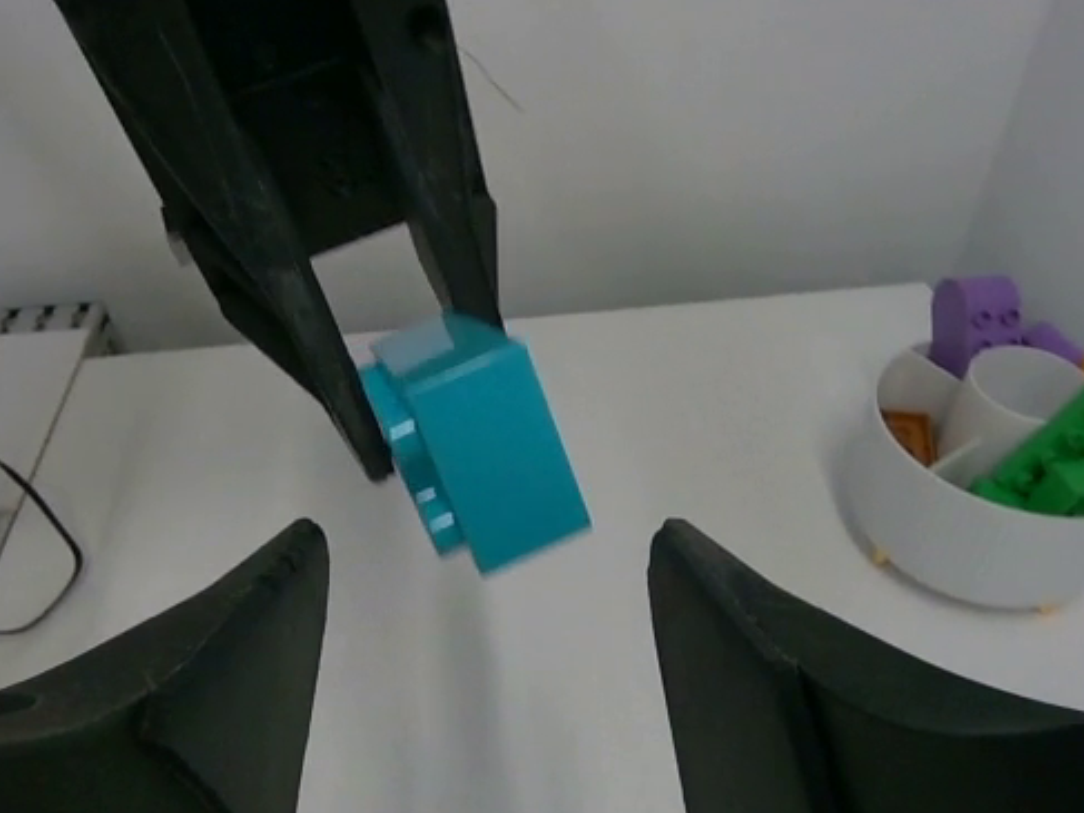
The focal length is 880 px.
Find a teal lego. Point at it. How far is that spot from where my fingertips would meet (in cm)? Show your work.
Where the fingertips would meet: at (488, 546), depth: about 14.9 cm
Teal lego: at (452, 386), depth: about 12.6 cm
Ahead = object depth - fingertip depth = 12.6 - 14.9 = -2.3 cm
Right of the fingertips: about -0.5 cm
Down from the fingertips: about -2.6 cm
Total distance = sqrt(ahead^2 + right^2 + down^2) = sqrt((-2.3)^2 + (-0.5)^2 + (-2.6)^2) = 3.5 cm
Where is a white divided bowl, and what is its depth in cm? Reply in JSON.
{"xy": [971, 549], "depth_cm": 44.6}
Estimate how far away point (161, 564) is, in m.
0.533
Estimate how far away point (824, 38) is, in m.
0.669
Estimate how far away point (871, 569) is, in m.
0.510
